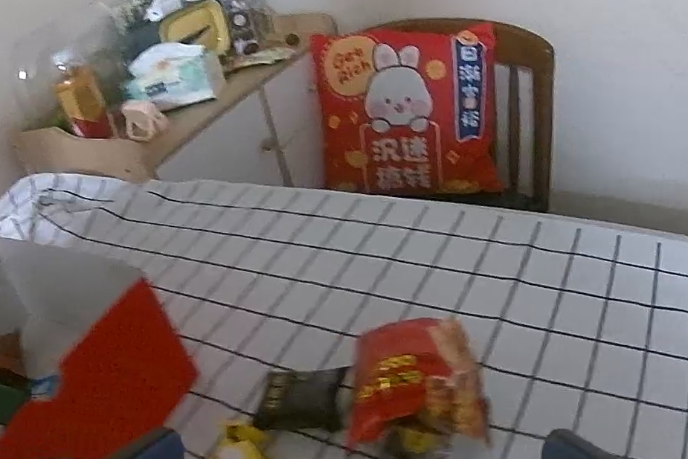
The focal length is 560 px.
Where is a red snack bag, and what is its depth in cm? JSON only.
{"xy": [416, 367], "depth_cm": 32.1}
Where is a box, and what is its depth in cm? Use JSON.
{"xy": [44, 296], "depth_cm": 49.3}
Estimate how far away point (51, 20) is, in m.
0.81
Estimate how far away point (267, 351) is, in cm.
43.9
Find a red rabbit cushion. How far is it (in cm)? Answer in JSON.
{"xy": [407, 105], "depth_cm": 97.9}
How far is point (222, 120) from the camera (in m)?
0.83
